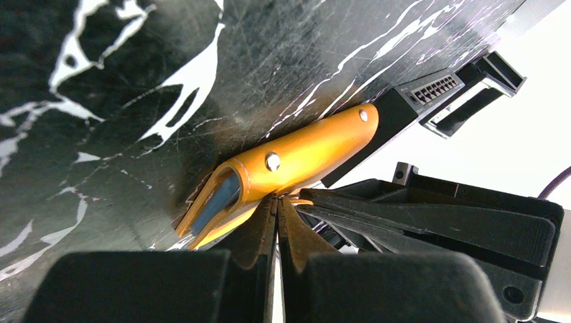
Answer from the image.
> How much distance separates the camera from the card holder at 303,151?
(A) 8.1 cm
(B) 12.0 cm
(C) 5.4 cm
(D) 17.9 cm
B
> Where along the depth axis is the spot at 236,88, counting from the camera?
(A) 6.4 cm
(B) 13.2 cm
A
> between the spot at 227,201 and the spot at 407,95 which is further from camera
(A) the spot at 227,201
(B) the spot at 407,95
B
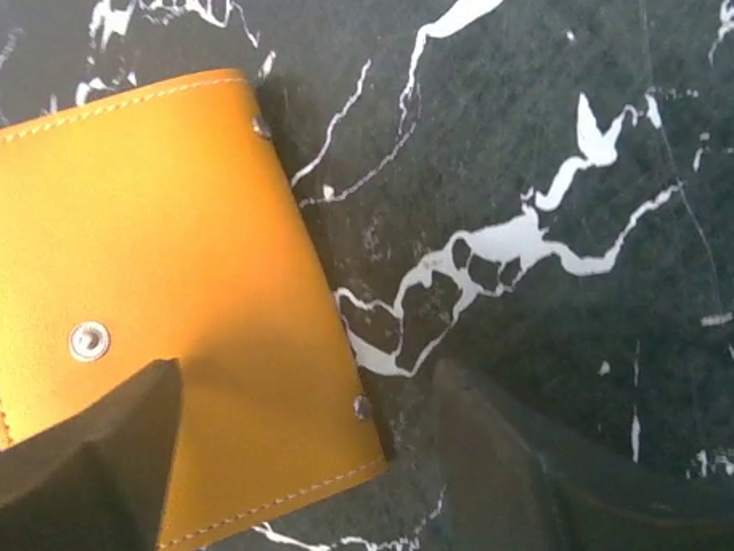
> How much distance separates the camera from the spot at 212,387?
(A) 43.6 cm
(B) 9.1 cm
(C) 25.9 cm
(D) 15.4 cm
D
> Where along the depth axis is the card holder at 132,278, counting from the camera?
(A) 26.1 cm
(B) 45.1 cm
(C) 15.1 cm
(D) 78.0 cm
C
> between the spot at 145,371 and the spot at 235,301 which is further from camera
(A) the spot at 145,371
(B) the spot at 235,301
B
